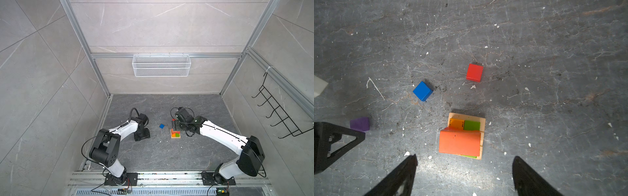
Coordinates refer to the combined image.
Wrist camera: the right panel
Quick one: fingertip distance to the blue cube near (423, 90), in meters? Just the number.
0.178
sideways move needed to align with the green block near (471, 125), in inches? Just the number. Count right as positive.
+0.7
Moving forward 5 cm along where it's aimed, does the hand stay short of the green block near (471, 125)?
Yes
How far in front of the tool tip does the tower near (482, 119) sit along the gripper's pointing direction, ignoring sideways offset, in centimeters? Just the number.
11.5
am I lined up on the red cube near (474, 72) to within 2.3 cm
No
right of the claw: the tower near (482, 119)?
Yes
